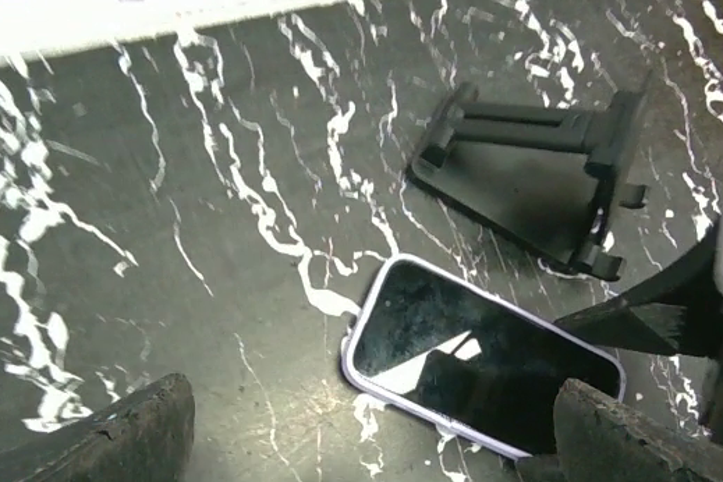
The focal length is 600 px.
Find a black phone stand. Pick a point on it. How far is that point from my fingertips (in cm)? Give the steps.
Where the fingertips would meet: at (372, 390), depth: about 14.9 cm
Black phone stand: at (517, 201), depth: about 35.1 cm
Ahead = object depth - fingertip depth = 35.1 - 14.9 = 20.2 cm
Right of the fingertips: about 8.1 cm
Down from the fingertips: about -8.6 cm
Total distance = sqrt(ahead^2 + right^2 + down^2) = sqrt(20.2^2 + 8.1^2 + (-8.6)^2) = 23.4 cm
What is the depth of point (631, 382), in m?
0.351
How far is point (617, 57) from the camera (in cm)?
41.3
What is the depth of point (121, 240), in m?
0.291
